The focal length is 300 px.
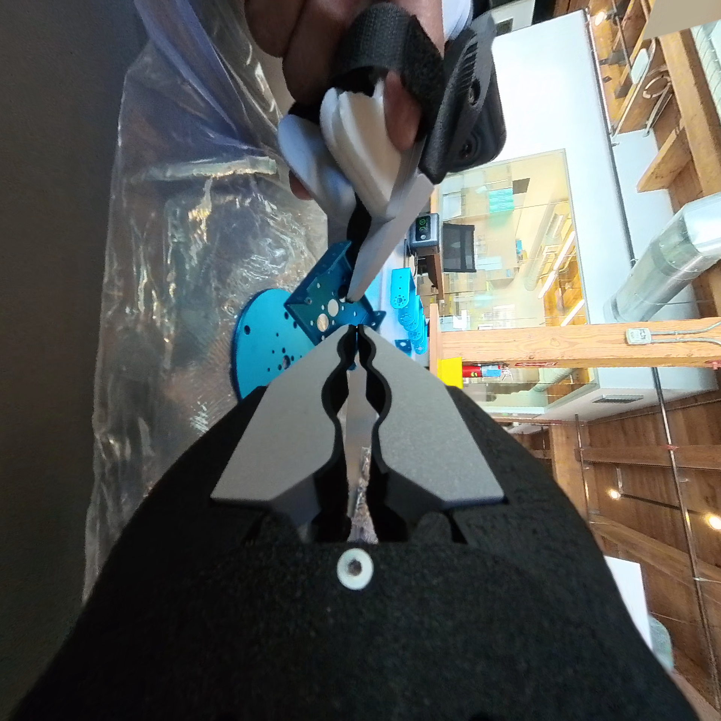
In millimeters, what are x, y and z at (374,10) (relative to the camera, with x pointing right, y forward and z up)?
(5, 104, 120)

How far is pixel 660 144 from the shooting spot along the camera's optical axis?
12.913ft

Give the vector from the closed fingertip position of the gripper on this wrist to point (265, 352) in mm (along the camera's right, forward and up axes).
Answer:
(-47, -2, -11)

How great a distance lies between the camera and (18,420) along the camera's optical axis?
2.61 inches

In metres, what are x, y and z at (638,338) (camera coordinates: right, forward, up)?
(2.021, 2.198, 0.157)

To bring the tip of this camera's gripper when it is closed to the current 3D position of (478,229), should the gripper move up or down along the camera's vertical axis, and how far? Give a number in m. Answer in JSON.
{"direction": "up", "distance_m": 1.981}

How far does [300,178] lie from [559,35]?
7761 millimetres

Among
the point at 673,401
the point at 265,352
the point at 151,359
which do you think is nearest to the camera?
the point at 151,359

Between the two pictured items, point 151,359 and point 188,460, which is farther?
point 151,359

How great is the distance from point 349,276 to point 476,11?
13.8 centimetres

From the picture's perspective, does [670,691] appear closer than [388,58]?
Yes

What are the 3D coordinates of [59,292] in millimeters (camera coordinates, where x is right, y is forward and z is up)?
(-73, 73, 17)

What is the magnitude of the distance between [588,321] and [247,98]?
4.66m

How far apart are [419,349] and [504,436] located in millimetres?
559

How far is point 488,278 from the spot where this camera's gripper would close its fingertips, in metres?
4.78

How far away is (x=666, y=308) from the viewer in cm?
325.3

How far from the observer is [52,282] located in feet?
0.24

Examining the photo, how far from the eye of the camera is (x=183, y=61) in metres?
0.11

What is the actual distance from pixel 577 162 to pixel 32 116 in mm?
5963

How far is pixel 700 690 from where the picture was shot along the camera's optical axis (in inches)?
129.21

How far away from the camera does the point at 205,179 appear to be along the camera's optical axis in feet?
0.38

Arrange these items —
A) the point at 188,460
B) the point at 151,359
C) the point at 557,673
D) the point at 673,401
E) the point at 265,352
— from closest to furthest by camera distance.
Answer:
the point at 557,673, the point at 188,460, the point at 151,359, the point at 265,352, the point at 673,401

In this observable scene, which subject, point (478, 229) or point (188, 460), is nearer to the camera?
point (188, 460)

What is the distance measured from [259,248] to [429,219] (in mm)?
567

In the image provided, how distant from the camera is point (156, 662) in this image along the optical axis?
40 mm

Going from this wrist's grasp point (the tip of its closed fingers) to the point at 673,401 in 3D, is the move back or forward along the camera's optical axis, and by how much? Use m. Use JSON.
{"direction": "forward", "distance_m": 3.695}

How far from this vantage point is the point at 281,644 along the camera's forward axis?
42mm
